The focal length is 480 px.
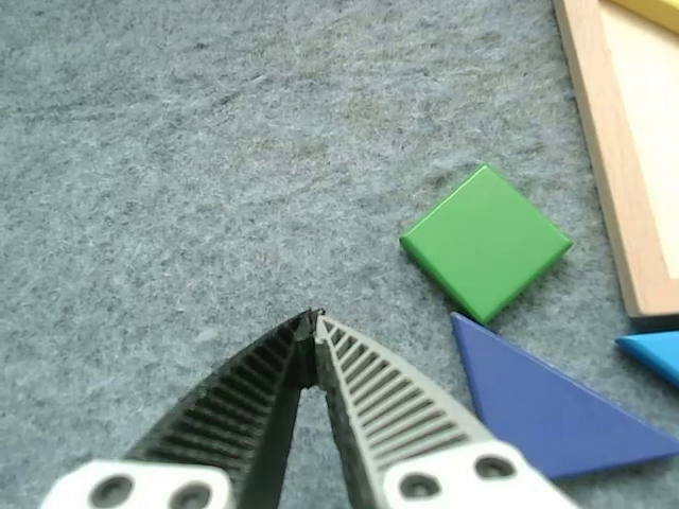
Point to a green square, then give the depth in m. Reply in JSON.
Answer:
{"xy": [487, 242], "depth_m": 0.137}

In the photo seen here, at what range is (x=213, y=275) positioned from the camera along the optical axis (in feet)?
0.524

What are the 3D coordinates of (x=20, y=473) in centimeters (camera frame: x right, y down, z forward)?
(-10.4, 7.2, 15.6)

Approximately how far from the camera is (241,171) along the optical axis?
167mm

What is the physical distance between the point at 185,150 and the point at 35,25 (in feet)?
0.320

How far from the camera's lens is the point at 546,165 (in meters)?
0.149

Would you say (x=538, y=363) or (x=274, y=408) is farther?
(x=538, y=363)

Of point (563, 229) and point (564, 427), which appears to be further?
point (563, 229)

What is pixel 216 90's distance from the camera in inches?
6.99

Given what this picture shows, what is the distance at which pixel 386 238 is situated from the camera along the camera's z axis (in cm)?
15.2

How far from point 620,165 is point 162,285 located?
0.146 m

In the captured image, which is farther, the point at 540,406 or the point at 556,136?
the point at 556,136

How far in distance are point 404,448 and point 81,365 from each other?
12.6 cm

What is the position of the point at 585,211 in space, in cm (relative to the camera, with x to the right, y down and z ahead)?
(7.4, -1.3, 14.4)

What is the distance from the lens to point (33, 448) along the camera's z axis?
0.157 m

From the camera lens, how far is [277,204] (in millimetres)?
162

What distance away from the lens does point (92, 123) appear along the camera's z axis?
0.184m

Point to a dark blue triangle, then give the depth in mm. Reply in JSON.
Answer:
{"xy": [541, 409], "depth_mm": 124}

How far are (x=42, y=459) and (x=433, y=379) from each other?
0.421 feet
